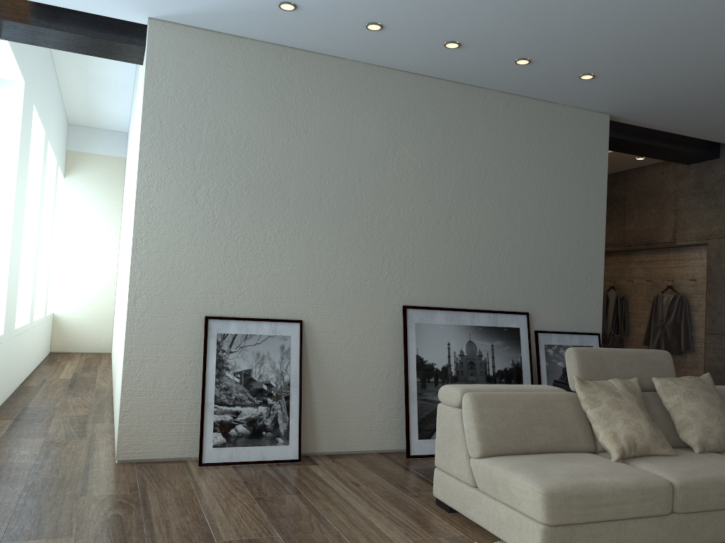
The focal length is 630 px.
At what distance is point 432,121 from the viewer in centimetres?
507

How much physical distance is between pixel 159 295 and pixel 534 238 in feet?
10.2

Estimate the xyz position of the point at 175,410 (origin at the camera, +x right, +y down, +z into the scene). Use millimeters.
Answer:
(-1269, 946, 4271)

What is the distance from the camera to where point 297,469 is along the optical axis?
13.8 ft

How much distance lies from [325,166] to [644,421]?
275cm

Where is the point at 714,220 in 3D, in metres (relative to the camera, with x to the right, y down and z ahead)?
(3.75, -0.54, 6.69)

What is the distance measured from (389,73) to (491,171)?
1178 mm

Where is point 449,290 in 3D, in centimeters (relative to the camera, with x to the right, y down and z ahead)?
(71, 15, 509)

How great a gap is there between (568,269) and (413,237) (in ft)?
5.04

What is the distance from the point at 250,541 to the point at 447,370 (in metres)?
2.39

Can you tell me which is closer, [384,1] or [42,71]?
[384,1]

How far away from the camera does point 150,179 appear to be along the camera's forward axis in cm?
424

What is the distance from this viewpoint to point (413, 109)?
5.01 meters

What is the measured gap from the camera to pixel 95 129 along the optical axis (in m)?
11.0

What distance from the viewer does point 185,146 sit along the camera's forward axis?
4339mm

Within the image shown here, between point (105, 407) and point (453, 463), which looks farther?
point (105, 407)

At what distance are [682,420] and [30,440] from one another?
4.39 m

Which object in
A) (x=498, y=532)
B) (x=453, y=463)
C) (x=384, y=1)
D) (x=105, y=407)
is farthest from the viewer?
(x=105, y=407)

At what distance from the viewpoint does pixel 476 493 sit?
3207 millimetres

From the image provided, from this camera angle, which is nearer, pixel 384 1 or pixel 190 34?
pixel 384 1

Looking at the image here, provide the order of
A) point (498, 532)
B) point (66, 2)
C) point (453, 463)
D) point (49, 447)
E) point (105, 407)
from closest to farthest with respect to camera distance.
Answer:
1. point (498, 532)
2. point (453, 463)
3. point (66, 2)
4. point (49, 447)
5. point (105, 407)

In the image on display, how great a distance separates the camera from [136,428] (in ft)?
13.7

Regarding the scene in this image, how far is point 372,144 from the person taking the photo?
16.0ft
